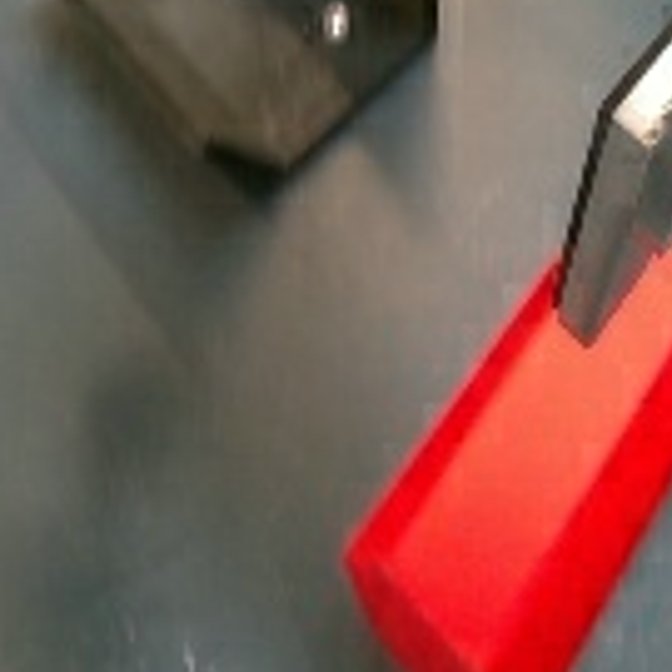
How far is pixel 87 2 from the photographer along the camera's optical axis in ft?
0.817

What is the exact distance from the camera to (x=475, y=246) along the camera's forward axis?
0.250 meters

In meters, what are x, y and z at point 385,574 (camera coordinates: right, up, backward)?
(0.011, -0.037, -0.165)

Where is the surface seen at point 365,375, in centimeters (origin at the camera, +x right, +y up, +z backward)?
(0.9, -0.9, -23.3)

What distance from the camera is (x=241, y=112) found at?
0.268m

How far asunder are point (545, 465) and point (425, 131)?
126 millimetres

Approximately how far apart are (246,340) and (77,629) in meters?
0.075

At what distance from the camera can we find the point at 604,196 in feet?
0.392

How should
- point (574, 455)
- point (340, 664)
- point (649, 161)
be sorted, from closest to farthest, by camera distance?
1. point (649, 161)
2. point (574, 455)
3. point (340, 664)

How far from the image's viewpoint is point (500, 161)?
26.4cm

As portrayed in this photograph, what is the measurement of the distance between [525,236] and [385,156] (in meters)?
0.052

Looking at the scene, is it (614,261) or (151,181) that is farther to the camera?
(151,181)

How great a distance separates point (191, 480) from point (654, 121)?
0.152 metres

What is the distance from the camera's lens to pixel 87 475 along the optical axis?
0.734 feet

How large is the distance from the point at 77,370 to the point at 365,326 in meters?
0.087

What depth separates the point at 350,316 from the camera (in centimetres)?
24.1

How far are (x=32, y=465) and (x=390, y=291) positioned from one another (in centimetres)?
11.1

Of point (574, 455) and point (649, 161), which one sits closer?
point (649, 161)

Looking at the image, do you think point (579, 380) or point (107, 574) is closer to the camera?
point (579, 380)

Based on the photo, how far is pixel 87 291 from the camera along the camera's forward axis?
0.816 ft

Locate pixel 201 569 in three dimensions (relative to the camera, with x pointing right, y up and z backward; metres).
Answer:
(-0.035, -0.046, -0.212)

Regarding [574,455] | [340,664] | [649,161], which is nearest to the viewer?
[649,161]

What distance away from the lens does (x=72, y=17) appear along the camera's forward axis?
0.986 ft
